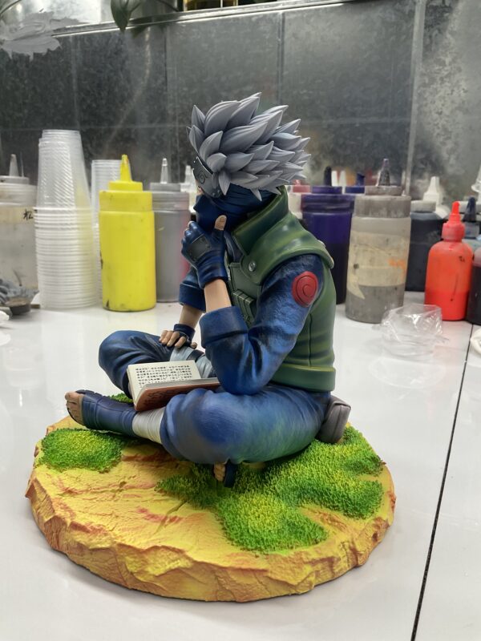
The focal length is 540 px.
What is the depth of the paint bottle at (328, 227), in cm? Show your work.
Opposite edges: (327, 167), (339, 303)
Real span ≈ 20.1 cm
Span in the image = √((339 − 327)² + (303 − 167)²) = 137 px
Distance = focal length × real span / span in the image = 540 × 20.1 / 137 = 79.2 cm
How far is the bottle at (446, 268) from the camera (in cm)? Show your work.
Opposite edges: (458, 201), (442, 320)
Real span ≈ 15.6 cm
Span in the image = √((458 − 442)² + (320 − 201)²) = 120 px
Distance = focal length × real span / span in the image = 540 × 15.6 / 120 = 70.2 cm
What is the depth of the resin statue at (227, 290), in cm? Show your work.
Opposite edges: (229, 99), (229, 484)
Real span ≈ 20.9 cm
Span in the image = 484 − 99 = 385 px
Distance = focal length × real span / span in the image = 540 × 20.9 / 385 = 29.3 cm
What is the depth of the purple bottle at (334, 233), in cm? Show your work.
Opposite edges: (337, 186), (337, 303)
Real span ≈ 17.1 cm
Span in the image = 303 − 186 = 117 px
Distance = focal length × real span / span in the image = 540 × 17.1 / 117 = 78.9 cm
